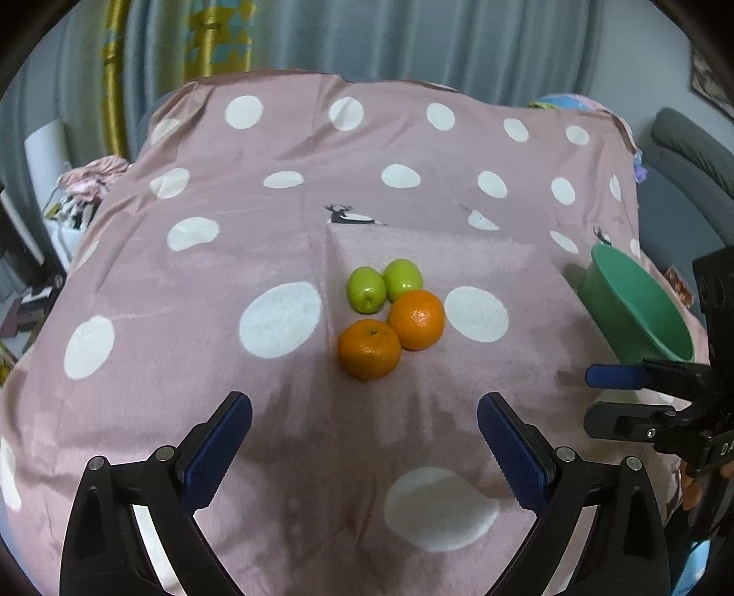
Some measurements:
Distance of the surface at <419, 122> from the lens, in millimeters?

Maybe 463 mm.

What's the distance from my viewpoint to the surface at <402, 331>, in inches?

That's 8.1 in.

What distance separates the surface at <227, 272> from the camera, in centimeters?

Close to 24.8 cm.

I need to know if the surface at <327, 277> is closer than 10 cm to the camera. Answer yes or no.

no

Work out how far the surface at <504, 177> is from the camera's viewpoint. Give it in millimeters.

Depth: 497 mm.

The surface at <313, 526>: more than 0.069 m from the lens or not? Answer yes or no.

yes

